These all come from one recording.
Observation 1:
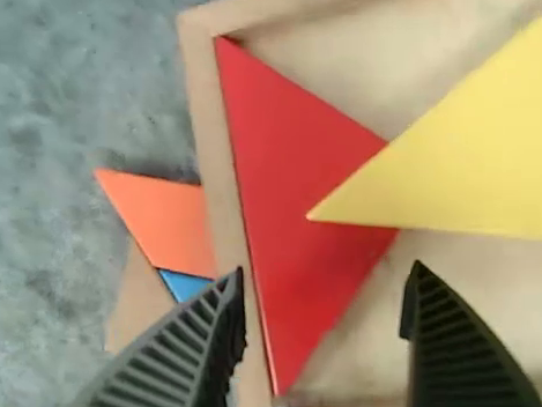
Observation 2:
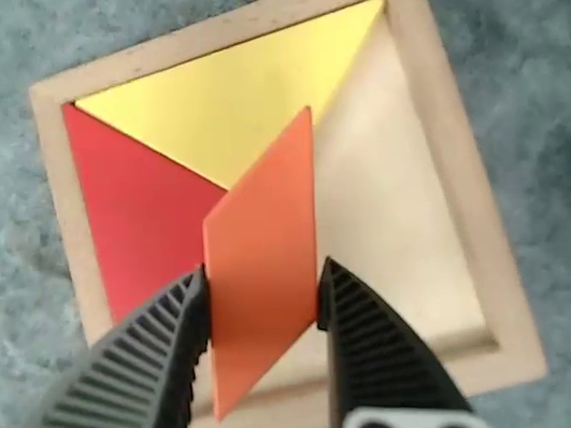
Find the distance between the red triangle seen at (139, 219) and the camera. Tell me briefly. It's roughly 149 millimeters from the lens.
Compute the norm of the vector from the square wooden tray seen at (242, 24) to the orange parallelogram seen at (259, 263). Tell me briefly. About 82 millimeters.
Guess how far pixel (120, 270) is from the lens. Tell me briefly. It's about 148 millimeters away.
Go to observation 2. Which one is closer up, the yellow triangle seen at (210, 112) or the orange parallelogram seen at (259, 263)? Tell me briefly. Pretty sure it's the orange parallelogram.
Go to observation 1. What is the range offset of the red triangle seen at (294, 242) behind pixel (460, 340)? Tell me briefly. I'd say 48 millimeters.
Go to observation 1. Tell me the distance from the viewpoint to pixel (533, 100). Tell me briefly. It's roughly 127 millimeters from the lens.
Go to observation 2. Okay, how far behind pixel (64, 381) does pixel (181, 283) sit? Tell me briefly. Depth difference is 29 millimeters.
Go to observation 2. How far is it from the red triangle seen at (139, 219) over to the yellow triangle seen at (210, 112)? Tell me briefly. It comes to 40 millimeters.
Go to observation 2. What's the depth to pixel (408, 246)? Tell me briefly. 151 millimeters, roughly.
